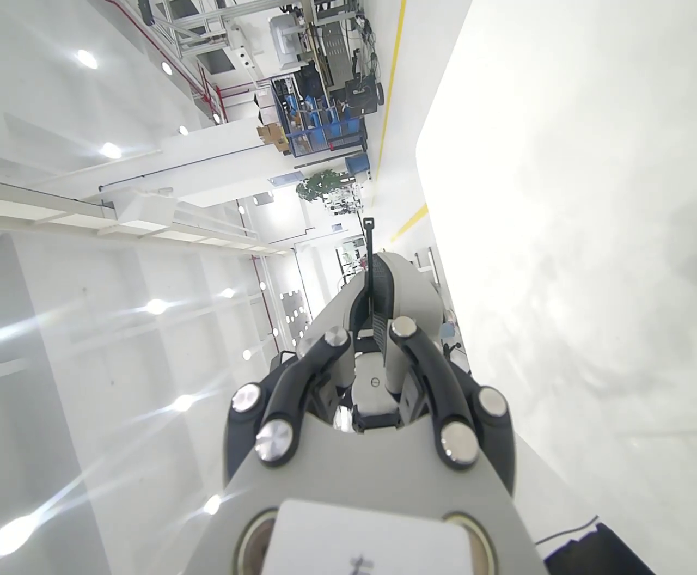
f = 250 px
Compute the depth of the spot at pixel (436, 48) in camera coordinates. A rough figure will do. Reply in plain English.
163 cm or so.
Compute the depth of the spot at pixel (374, 273) in camera coordinates. A rough figure will do. Reply in plain English.
12 cm or so.
Compute the depth of the spot at pixel (321, 424) in camera coordinates. A rough figure will do. Reply in plain English.
6 cm or so.
Compute the depth of the spot at pixel (227, 273) in camera coordinates. A rough figure will do. Reply in plain English.
602 cm or so.
Compute the depth of the spot at pixel (173, 86) in camera coordinates. A rough figure will do. Reply in plain English.
519 cm or so.
Compute the depth of the spot at pixel (474, 323) in camera coordinates. A rough figure will do. Reply in plain English.
45 cm or so.
Tell me how far into the scene the spot at pixel (521, 363) sits, measured from the camera. A rough figure will do. Reply in plain English.
33 cm or so.
What's the length of the vector from the spot at pixel (321, 424) to the spot at pixel (474, 323)? A rough figure will do. Reply in plain English.
Somewhere around 45 cm.
